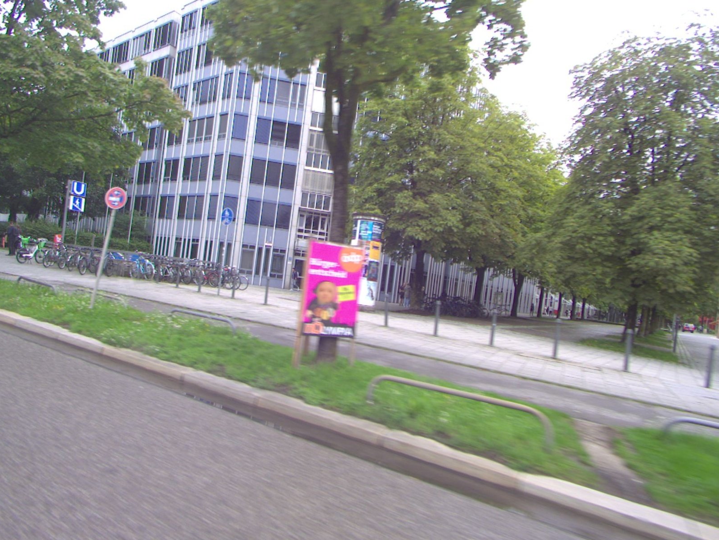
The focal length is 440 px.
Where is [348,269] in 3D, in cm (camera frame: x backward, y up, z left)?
(-612, 0, 15)

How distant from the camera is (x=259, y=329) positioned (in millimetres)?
9685

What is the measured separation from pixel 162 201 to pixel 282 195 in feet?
40.1

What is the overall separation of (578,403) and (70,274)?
1988 cm

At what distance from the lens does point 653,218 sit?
15.7 metres

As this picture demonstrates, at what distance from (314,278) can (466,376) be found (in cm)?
323

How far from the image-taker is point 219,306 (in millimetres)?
12739

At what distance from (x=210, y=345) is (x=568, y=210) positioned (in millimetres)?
19283

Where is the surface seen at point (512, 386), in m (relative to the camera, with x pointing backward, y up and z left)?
(-7.14, -1.79, -2.42)

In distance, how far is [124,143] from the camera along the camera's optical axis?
44.1ft

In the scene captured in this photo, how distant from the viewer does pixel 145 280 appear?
18179mm

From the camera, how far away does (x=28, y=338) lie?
7015 mm

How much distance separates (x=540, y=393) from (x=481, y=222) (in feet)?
48.4

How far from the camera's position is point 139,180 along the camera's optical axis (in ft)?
136

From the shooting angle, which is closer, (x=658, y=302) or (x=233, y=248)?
(x=658, y=302)

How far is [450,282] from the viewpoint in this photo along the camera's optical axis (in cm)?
4541

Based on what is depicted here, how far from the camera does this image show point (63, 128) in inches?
478

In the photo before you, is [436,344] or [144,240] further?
[144,240]

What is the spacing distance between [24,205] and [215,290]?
104ft

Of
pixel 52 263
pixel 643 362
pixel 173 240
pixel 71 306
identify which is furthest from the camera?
pixel 173 240

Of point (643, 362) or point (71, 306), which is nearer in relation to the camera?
point (71, 306)

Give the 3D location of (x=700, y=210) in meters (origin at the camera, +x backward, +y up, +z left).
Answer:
(-15.87, 1.94, -11.65)

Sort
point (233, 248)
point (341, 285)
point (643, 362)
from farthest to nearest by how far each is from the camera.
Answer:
point (233, 248), point (643, 362), point (341, 285)
